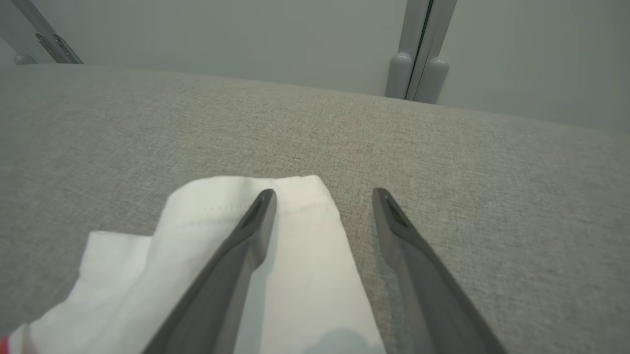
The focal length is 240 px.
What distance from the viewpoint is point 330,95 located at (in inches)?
7.69

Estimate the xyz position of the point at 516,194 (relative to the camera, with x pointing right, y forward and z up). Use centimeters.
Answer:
(10.3, 12.3, -1.0)

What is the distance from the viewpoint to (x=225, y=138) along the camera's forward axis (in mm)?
160

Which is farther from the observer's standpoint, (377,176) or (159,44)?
(159,44)

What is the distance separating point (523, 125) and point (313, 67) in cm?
44.0

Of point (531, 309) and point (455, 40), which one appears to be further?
point (455, 40)

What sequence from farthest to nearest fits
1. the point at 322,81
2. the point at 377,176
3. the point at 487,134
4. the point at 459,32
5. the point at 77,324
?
the point at 322,81 > the point at 459,32 > the point at 487,134 > the point at 377,176 > the point at 77,324

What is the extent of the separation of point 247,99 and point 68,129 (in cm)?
13.6

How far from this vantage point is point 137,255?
102 millimetres

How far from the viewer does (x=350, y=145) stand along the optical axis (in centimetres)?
15.1

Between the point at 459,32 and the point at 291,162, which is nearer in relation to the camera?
the point at 291,162

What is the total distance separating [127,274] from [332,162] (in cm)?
10.9

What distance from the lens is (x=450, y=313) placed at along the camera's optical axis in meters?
0.059

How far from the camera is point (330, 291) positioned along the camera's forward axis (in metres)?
0.096

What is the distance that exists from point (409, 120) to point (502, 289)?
113mm

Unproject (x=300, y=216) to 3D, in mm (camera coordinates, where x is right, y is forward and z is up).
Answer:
(-6, 115, -19)

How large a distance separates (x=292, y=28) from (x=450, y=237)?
496 mm

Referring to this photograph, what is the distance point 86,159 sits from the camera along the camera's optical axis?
6.03 inches

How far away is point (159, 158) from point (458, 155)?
18.3 cm

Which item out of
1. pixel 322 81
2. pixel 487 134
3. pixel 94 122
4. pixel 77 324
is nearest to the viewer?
pixel 77 324

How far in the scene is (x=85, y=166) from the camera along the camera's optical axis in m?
0.150

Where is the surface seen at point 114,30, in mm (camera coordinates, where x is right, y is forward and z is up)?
(-511, 599, 370)

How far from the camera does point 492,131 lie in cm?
16.0
